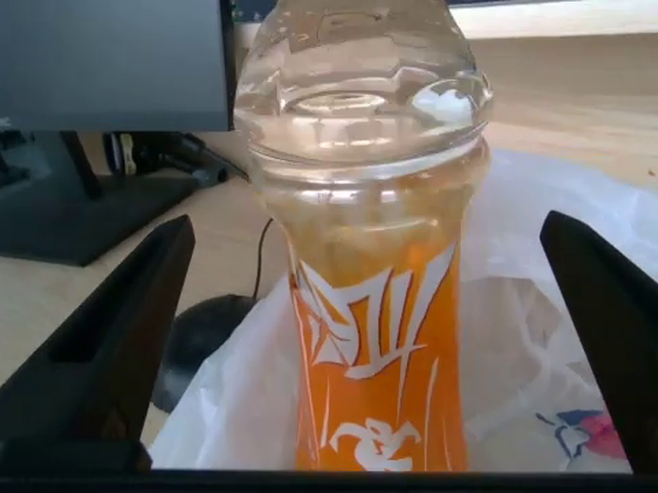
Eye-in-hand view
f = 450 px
- If I'm looking through this camera, how far away is pixel 213,378 (meters)? Roughly is fine. Answer in a sentence.
- The camera sees pixel 213,378 at a depth of 0.16 metres.
- Depth reading at the bottle at 368,163 (meters)? Roughly is fine. Answer in a sentence.
- The z-distance from the camera to the bottle at 368,163 is 0.09 metres.
- Pixel 414,433 and pixel 152,371: which of them is farther from the lens? Answer in a sentence.
- In this photo, of pixel 414,433 and pixel 152,371, the more distant one is pixel 414,433.
- Who's farther from the camera here, pixel 488,460 or pixel 620,103? Answer in a sentence.
- Comparing how far pixel 488,460 and pixel 620,103 are from the camera, the farther is pixel 620,103.
- Does pixel 321,73 lie beyond 0.2 metres of the camera? (Y/N)
- N
